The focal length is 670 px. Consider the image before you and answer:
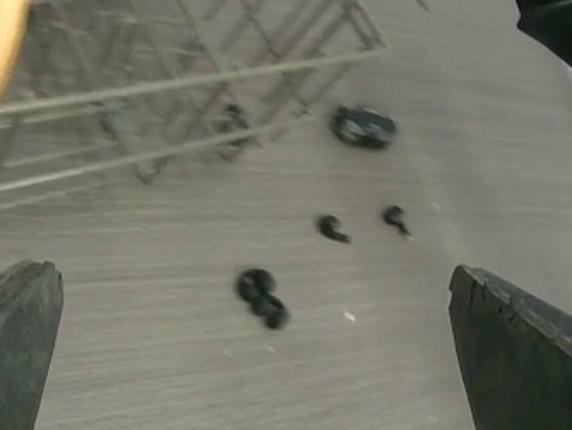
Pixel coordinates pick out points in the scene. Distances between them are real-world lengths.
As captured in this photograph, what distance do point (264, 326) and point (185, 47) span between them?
9.30 inches

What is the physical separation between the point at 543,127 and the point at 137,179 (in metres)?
0.553

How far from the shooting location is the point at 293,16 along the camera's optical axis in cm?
63.9

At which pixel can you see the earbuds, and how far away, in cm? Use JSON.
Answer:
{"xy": [262, 295], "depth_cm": 47.2}

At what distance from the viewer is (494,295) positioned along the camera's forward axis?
0.396 feet

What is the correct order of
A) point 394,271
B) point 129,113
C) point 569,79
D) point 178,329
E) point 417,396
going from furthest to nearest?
point 569,79 > point 394,271 > point 417,396 > point 129,113 > point 178,329

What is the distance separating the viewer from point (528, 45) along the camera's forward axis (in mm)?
893

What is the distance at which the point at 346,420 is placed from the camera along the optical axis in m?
0.476

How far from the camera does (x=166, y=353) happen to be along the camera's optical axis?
1.383ft

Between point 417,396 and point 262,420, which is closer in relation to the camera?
point 262,420

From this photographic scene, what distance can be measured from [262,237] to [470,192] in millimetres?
266

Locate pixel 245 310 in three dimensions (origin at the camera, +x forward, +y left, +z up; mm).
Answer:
(467, 28, -66)

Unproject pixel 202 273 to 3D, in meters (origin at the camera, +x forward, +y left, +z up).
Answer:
(0.460, 0.057, -0.039)

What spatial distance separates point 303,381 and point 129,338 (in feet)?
0.422

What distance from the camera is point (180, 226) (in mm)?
466

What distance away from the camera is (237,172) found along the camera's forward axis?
516 millimetres

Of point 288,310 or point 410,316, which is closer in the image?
point 288,310

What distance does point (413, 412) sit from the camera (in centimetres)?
51.2
